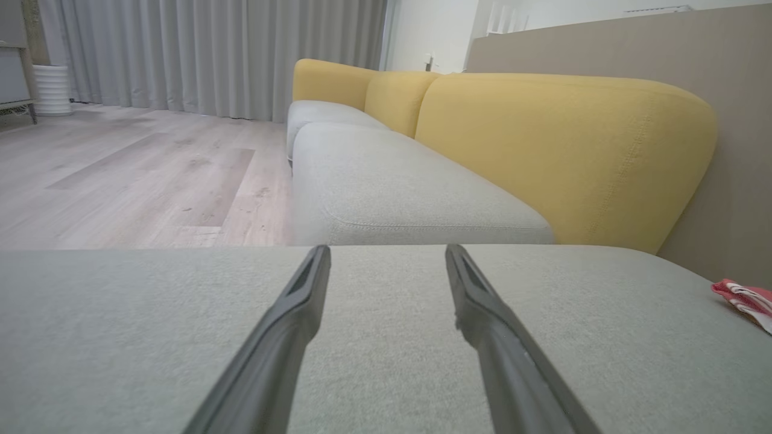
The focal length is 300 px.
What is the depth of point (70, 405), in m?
0.146
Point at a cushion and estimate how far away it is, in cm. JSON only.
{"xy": [382, 193], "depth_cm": 60.2}
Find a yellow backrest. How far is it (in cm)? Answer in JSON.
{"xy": [593, 145], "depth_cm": 64.7}
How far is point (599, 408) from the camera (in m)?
0.193
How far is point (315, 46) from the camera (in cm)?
300.3
